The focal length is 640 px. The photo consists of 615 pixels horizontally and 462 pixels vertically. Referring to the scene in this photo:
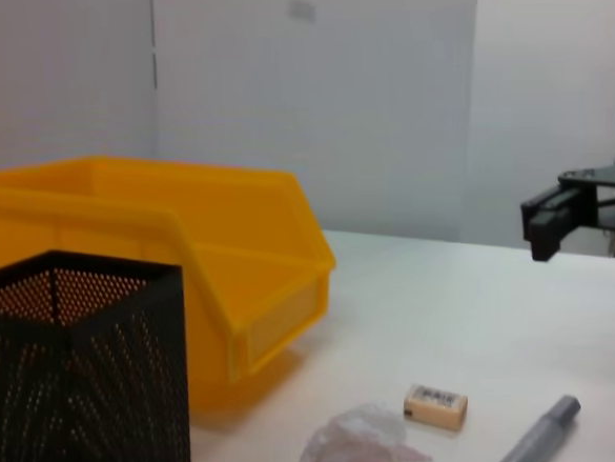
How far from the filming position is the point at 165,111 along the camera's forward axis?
83.6 cm

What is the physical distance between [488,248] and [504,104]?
72.30 inches

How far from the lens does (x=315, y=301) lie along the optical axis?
0.433m

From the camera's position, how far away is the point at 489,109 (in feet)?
7.953

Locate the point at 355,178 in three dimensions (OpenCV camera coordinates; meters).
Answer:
(0.060, -0.066, 0.796)

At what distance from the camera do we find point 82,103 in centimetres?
67.5

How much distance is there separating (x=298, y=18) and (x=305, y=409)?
1.748 feet

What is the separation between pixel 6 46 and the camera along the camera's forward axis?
1.819ft

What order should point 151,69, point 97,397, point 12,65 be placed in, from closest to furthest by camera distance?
point 97,397
point 12,65
point 151,69

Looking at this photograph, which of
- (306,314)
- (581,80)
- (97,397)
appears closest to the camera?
(97,397)

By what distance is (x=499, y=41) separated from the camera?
7.724 ft

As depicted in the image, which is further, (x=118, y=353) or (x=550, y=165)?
(x=550, y=165)

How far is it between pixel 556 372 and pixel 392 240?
0.332m

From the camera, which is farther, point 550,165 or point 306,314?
point 550,165

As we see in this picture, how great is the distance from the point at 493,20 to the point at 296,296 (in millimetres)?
2208

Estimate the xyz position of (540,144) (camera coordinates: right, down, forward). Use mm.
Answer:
(866, -321, 2401)

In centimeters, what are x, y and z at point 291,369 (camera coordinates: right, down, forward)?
(-1.0, 9.1, 42.2)

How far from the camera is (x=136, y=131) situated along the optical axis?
791mm

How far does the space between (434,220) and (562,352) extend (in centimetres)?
34.1

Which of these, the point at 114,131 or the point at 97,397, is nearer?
the point at 97,397

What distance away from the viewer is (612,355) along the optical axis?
45.8cm

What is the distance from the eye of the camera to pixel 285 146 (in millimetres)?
808

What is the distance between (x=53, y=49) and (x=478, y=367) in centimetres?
48.4
